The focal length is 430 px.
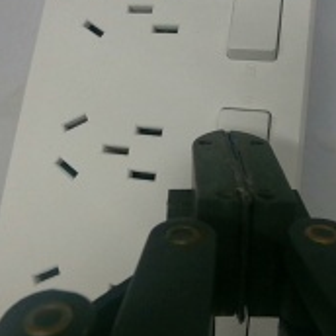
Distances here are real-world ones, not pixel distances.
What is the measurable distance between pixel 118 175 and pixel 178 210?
1.57 inches

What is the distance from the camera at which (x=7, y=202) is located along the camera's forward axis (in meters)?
0.13

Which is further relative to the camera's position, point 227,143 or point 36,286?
point 36,286

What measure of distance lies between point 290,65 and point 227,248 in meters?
0.06

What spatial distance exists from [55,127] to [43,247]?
35 mm

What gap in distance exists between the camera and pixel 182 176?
0.12 m

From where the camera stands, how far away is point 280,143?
0.11 m

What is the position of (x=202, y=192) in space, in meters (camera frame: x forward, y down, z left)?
(0.075, 0.004, -0.006)

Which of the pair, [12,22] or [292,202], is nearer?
[292,202]

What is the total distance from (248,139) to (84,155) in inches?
1.93

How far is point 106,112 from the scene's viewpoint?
12.4cm

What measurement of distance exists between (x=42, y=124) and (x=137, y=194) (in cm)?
3.8

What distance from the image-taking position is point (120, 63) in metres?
0.13

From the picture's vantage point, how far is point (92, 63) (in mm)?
129

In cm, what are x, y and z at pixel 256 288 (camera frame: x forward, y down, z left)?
(7.5, 2.1, -1.6)

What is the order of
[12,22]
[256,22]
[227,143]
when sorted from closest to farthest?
[227,143]
[256,22]
[12,22]

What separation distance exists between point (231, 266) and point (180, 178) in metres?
0.04

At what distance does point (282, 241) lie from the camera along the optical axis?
0.07 m

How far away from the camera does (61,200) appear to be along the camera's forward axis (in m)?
0.12

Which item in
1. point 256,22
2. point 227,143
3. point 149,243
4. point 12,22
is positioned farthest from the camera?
point 12,22

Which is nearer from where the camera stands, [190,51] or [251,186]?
[251,186]

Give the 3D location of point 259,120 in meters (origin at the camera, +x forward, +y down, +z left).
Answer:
(0.111, -0.013, -0.024)

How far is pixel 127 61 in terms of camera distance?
12.5 cm
